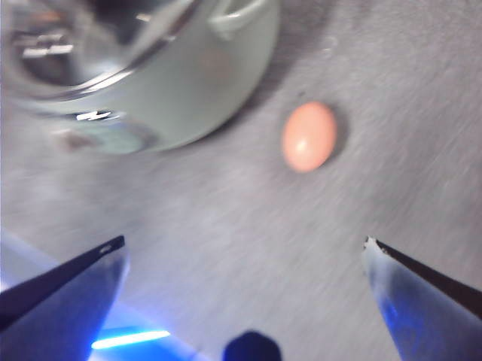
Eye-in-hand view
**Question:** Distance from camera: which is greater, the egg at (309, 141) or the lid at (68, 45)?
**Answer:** It would be the lid.

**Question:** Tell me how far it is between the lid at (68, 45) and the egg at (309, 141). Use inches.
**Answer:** About 10.7 inches.

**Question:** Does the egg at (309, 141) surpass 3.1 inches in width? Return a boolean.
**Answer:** False

